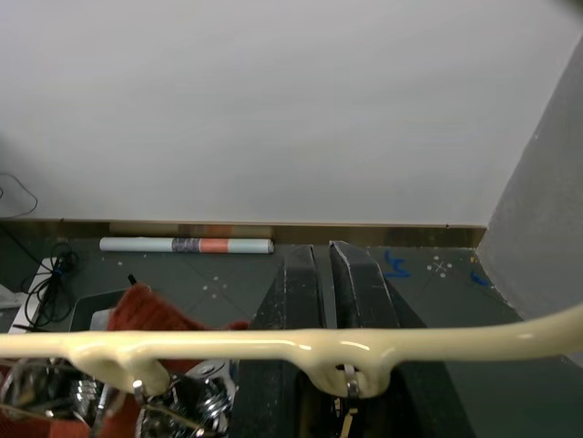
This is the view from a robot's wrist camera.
the spot at pixel (157, 140) distance to camera	85.6 cm
direct distance the spot at pixel (551, 99)–the spot at pixel (46, 139)	114.3 cm
how much farther the spot at pixel (46, 139) is than the spot at pixel (551, 99)	20.6 cm
which farther the spot at pixel (379, 223) or the spot at pixel (500, 151)	The spot at pixel (379, 223)
farther from lens, the spot at pixel (184, 281) or the spot at pixel (268, 170)	The spot at pixel (184, 281)
